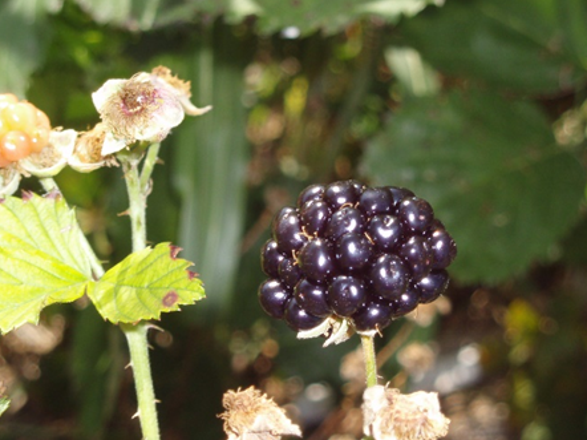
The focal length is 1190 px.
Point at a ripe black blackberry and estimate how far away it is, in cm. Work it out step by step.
Location: (353, 258)
Endpoints: (260, 286), (449, 235)
Size in the image = sqrt((449 - 260)^2 + (286 - 235)^2) = 196 px
Real size ≈ 2.1 cm
Distance from the camera = focal length * real size / size in the image = 1190 * 2.1 / 196 = 12.8 cm
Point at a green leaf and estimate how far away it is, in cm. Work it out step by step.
Location: (484, 176)
Endpoints: (393, 114), (561, 234)
Size in the image = sqrt((561 - 393)^2 + (234 - 114)^2) = 206 px
Real size ≈ 4.3 cm
Distance from the camera = focal length * real size / size in the image = 1190 * 4.3 / 206 = 24.8 cm
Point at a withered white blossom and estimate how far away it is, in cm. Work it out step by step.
Location: (142, 108)
Endpoints: (104, 122), (190, 91)
Size in the image = sqrt((190 - 104)^2 + (122 - 91)^2) = 91 px
Real size ≈ 1.0 cm
Distance from the camera = focal length * real size / size in the image = 1190 * 1.0 / 91 = 13.1 cm
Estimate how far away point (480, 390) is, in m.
0.347
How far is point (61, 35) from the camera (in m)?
0.251
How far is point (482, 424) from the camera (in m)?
0.339
